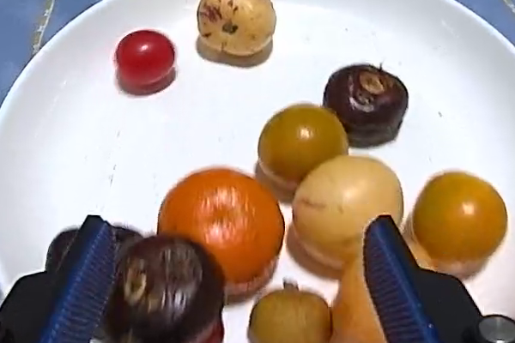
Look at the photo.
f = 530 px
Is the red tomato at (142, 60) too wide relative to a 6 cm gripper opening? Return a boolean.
False

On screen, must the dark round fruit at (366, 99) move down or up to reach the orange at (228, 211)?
Down.

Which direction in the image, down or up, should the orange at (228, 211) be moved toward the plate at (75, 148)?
Up.

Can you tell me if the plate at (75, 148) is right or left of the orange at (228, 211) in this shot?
Left.

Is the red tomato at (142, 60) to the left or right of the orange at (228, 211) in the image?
Left.

